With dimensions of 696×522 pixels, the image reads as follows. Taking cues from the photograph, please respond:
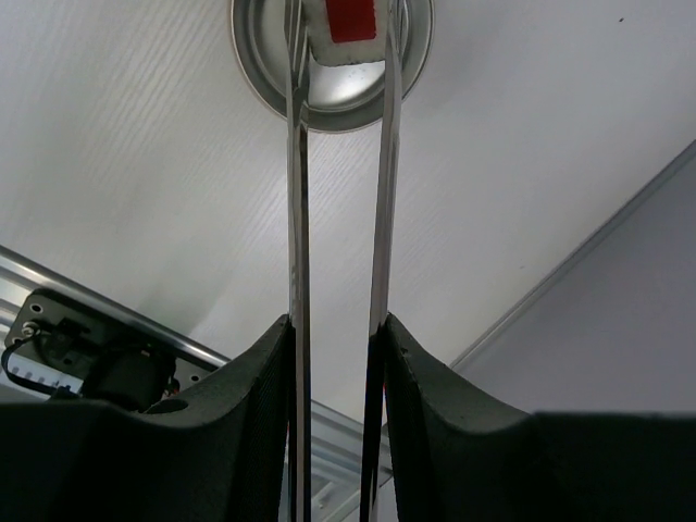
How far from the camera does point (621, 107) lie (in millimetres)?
317

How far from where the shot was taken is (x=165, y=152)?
0.982ft

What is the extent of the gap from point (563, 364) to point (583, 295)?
6.7 cm

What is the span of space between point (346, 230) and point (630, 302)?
0.241 metres

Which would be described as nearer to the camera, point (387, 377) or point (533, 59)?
point (387, 377)

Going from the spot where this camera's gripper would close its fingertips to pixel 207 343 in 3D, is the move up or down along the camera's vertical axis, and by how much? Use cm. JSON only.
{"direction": "down", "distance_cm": 5.0}

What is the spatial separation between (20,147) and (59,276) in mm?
104

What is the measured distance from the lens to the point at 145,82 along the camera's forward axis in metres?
0.276

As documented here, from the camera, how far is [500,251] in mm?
368

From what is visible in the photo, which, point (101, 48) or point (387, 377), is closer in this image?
point (387, 377)

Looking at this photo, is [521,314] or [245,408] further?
[521,314]

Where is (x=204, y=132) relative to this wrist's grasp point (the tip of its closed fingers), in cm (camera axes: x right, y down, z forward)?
(-9.6, -11.3, 14.7)

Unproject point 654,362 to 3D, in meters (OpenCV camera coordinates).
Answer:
(0.226, 0.072, 0.311)

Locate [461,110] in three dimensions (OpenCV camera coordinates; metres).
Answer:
(0.082, -0.111, 0.306)

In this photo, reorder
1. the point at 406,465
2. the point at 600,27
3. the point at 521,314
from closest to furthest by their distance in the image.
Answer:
1. the point at 406,465
2. the point at 600,27
3. the point at 521,314

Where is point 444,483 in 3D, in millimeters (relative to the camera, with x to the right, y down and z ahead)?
(14, 33, 63)

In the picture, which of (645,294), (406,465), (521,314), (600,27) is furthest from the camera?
(521,314)

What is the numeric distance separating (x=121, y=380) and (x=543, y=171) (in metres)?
0.369

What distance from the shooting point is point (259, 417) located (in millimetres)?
83

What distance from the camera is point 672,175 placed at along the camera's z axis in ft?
1.148

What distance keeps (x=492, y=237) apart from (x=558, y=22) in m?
0.161

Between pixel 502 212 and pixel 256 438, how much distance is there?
31.6 cm

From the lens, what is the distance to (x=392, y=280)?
37.1 centimetres

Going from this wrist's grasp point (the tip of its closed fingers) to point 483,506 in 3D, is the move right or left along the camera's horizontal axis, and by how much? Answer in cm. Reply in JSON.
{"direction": "right", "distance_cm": 2.1}

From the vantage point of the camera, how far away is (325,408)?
1.434 feet

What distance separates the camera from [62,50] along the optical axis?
10.34 inches

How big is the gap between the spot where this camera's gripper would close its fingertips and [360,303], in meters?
0.231
